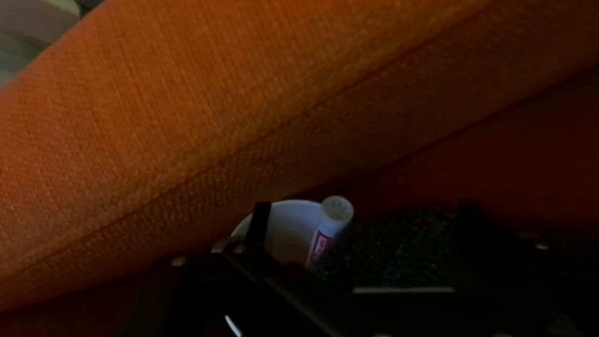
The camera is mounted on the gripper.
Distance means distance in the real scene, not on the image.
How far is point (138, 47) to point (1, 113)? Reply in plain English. ~0.071 m
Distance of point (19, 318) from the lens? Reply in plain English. Maybe 0.183 m.
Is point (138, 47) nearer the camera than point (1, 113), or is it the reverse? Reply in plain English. Looks like point (138, 47).
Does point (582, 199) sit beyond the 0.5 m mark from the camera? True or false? false
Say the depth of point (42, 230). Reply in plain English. Point (42, 230) sits about 0.135 m away.
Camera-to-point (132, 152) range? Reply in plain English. I'd estimate 0.119 m.
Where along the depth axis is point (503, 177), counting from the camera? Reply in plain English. I'd estimate 0.243 m.
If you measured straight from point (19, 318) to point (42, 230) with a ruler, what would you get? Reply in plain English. I'd say 0.088 m.
